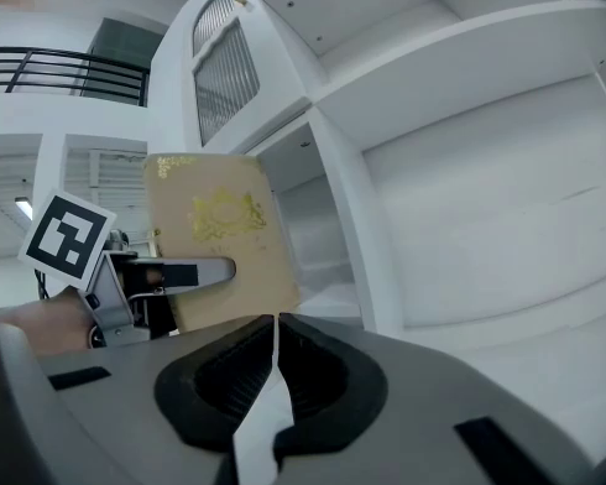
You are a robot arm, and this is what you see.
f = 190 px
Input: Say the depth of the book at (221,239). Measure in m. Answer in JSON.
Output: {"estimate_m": 0.200}
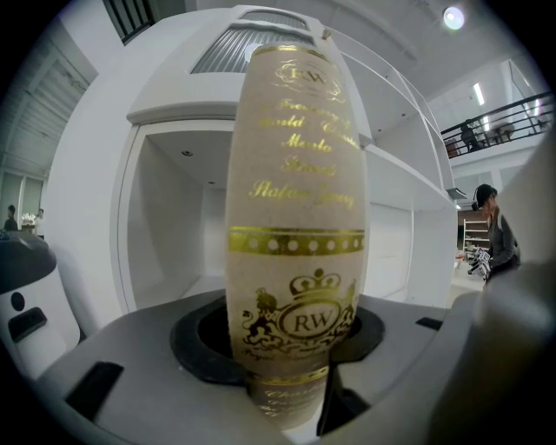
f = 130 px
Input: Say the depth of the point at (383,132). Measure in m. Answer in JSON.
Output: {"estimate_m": 0.416}
